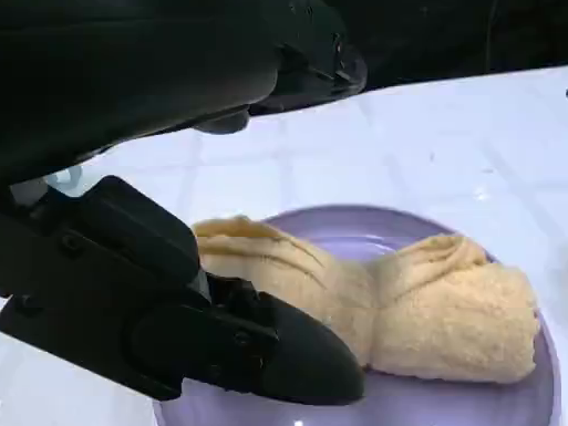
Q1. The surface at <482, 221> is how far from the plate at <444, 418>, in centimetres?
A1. 15.2 centimetres

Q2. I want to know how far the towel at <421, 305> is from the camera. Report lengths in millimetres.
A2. 192 millimetres

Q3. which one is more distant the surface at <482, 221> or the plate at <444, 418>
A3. the surface at <482, 221>

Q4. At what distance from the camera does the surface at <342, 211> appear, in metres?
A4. 0.294 metres

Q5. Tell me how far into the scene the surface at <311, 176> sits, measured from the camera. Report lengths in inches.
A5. 14.8 inches

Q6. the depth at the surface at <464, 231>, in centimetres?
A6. 29.8 centimetres

